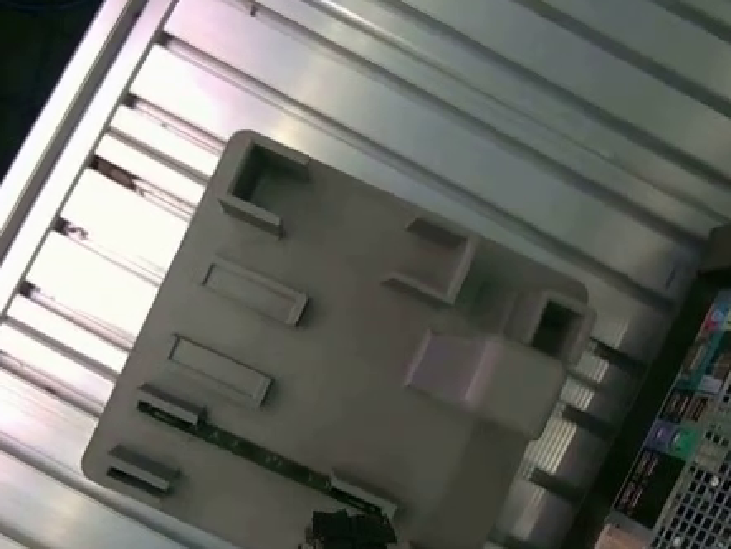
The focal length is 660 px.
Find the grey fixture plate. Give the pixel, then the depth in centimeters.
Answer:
[328, 333], 35.2 centimeters

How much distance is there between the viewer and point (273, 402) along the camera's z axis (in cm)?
34.6

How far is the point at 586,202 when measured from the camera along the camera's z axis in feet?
1.254

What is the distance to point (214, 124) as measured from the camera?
1.186 feet

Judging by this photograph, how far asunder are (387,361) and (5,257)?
0.218 meters

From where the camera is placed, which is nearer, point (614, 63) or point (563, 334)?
point (563, 334)

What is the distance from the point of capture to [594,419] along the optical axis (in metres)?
0.375

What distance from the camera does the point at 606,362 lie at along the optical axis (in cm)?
37.7

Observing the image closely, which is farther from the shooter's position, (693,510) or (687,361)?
(687,361)

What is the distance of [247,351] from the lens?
345 millimetres

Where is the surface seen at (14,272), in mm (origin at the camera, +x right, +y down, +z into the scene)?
(-192, -2, 343)

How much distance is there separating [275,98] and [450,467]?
0.225 metres

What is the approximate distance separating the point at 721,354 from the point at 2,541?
0.387 metres

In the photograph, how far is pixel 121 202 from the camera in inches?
13.87

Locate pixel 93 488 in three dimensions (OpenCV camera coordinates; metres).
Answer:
(-0.149, 0.117, 0.343)

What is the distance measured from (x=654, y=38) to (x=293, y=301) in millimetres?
257

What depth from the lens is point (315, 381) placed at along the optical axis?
1.146ft

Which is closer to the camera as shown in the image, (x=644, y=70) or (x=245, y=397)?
(x=245, y=397)
